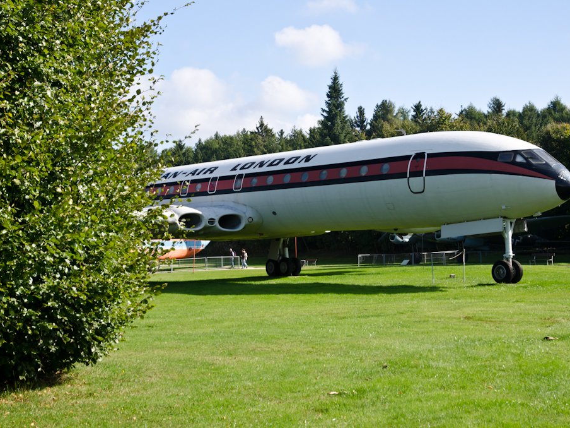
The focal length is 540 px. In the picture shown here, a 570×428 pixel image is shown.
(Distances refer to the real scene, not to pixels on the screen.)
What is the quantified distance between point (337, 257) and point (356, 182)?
133 ft

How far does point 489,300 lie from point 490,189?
11.8ft

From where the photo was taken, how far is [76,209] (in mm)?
5273

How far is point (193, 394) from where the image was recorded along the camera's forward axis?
5836 millimetres

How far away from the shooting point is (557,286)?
1525 centimetres

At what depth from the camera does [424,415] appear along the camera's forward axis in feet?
15.8

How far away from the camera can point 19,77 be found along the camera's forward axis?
589cm

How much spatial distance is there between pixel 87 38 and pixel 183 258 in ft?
124

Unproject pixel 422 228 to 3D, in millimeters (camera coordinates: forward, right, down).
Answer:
(17964, 4601, 474)

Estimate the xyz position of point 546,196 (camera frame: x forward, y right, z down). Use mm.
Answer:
(14843, 7241, -480)

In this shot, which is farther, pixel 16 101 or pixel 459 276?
pixel 459 276

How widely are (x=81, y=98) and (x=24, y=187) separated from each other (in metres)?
1.29

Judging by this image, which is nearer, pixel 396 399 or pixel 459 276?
pixel 396 399

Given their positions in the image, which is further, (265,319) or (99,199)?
(265,319)

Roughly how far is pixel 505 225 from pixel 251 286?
8.75m

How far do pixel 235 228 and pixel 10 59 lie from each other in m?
15.0

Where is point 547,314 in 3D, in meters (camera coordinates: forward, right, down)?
(10.23, 5.01, 1.92)

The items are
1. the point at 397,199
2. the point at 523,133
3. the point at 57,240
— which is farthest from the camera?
the point at 523,133

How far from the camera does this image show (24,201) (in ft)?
18.1

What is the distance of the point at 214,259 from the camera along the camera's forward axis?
45.1 m

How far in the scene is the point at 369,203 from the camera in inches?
675

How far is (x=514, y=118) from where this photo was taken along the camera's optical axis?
67.0 m

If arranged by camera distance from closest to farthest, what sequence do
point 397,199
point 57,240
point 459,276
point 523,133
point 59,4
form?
1. point 57,240
2. point 59,4
3. point 397,199
4. point 459,276
5. point 523,133
